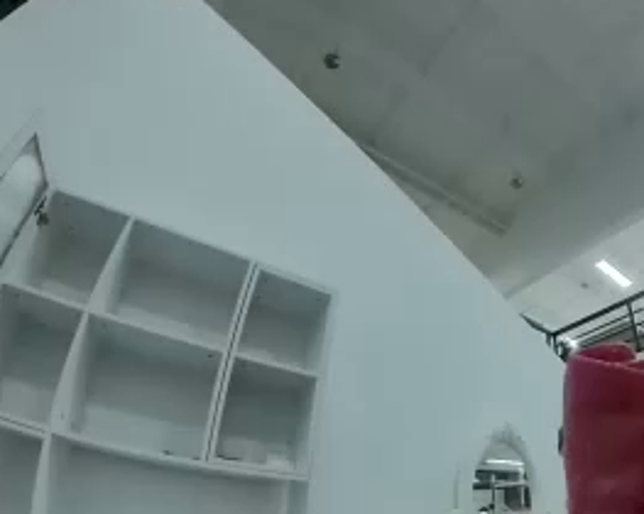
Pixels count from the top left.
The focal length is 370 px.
(1) what is distance between the spot at (270,380) and the spot at (410,175)
(Unit: feet) A rough figure will do. Just the number.
Solution: 15
(2) what is distance between the spot at (238,101) and the spot at (584,292)
(Unit: feet) A rough figure will do. Just the number.
Solution: 17
(3) what is distance between the spot at (211,187) and the spot at (268,436)
(Unit: feet) A rough figure will do. Just the number.
Solution: 3
(4) Figure out whether the spot at (270,380) or the spot at (584,292) is nearer the camera.
Solution: spot at (270,380)
(5) Let me know the depth of the spot at (211,187). (Unit: feet) A rough figure will do. Just the number.
Solution: 6
(6) In this photo, does the spot at (238,101) lie less than 20 feet from the point the shot was taken from? Write 1 for yes and 0 for no.
Solution: 1
(7) What's the range from the camera to the spot at (268,436), in feet? A rough figure will do. Just the number.
Solution: 4
(8) Would you say the spot at (410,175) sits under 8.1 feet away from the camera? Write 1 for yes and 0 for no.
Solution: 0
